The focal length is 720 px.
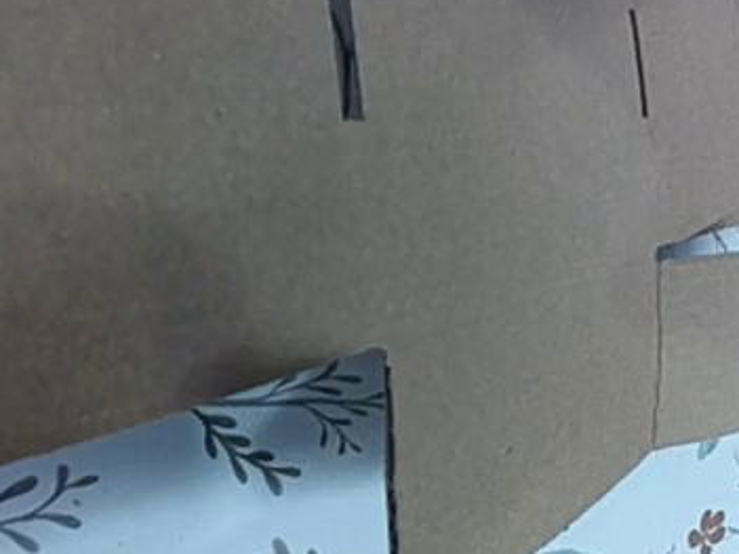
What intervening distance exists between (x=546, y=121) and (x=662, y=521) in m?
0.137

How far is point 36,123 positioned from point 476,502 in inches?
3.98

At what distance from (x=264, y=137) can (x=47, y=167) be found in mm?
30

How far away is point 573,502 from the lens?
0.514 ft

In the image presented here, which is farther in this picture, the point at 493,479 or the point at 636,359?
the point at 636,359

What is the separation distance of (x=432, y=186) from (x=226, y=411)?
0.069 meters

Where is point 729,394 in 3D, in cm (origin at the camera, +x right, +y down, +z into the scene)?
(10.6, 3.6, 19.3)

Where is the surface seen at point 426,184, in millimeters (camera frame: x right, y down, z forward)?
(9, -15, 117)

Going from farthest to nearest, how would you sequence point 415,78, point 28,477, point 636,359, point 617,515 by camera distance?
point 617,515 → point 636,359 → point 28,477 → point 415,78

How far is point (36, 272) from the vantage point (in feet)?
0.284

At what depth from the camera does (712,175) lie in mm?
197

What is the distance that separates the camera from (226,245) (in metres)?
0.097

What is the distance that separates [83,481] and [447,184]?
0.315 ft

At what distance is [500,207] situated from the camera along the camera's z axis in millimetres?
131

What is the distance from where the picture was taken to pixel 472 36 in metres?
0.123

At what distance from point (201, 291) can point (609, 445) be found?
0.381 ft

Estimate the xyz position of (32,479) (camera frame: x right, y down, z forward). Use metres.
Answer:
(-0.070, 0.042, 0.135)

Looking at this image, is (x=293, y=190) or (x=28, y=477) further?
(x=28, y=477)

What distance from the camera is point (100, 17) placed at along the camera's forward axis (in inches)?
3.30

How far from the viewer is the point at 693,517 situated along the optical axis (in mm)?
210

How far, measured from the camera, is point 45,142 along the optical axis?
0.083 metres

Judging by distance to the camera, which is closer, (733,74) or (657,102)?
(657,102)

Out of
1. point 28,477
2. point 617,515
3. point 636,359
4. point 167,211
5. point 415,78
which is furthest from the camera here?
point 617,515
